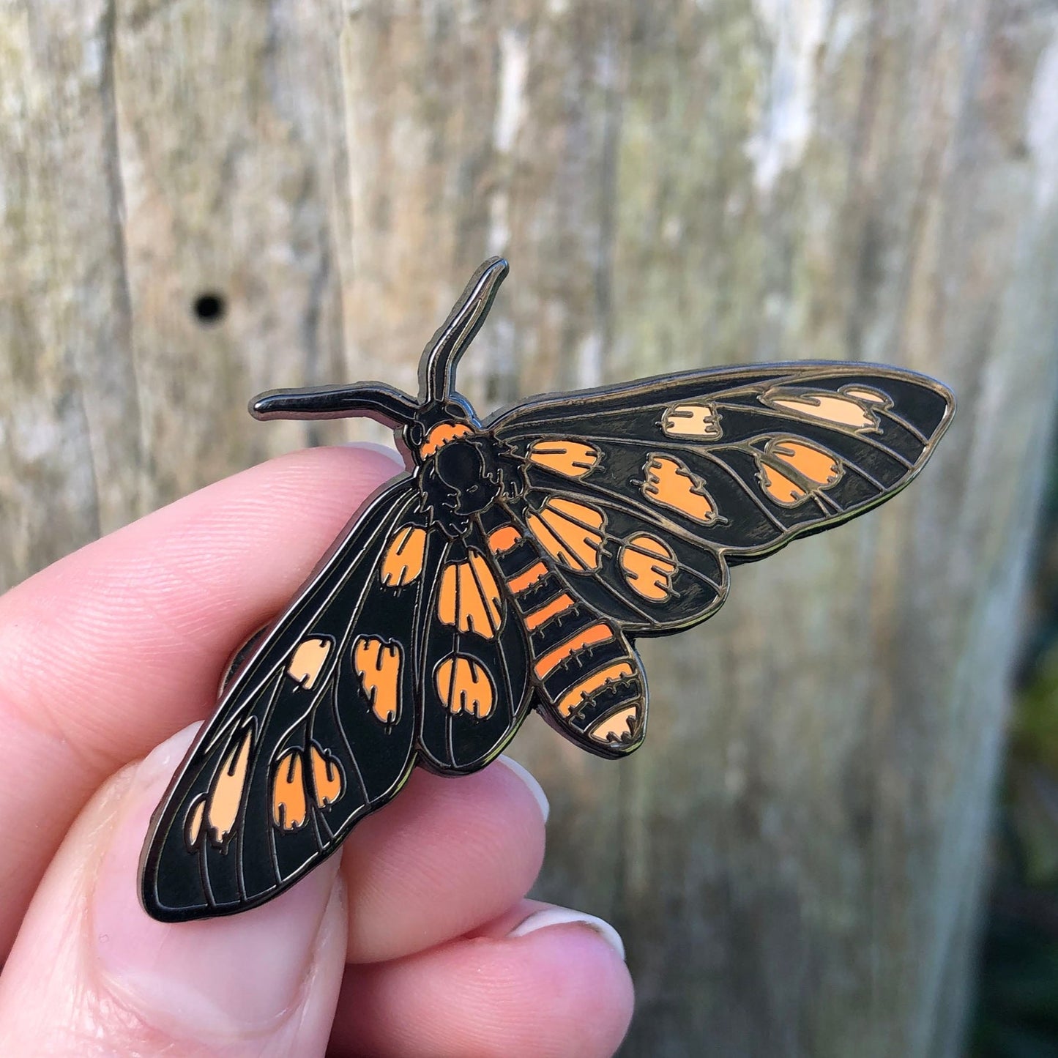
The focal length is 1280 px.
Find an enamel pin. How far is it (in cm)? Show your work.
Location: (509, 589)
Edge pixels: (140, 861), (909, 373)
Size in the image = √((909 - 140)² + (861 - 373)²) = 911 px
Physical size ≈ 5.0 cm
Distance = focal length · physical size / size in the image = 1280 · 5.0 / 911 = 7.0 cm
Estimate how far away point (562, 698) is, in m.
0.07
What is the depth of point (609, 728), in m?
0.07
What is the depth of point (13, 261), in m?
0.08
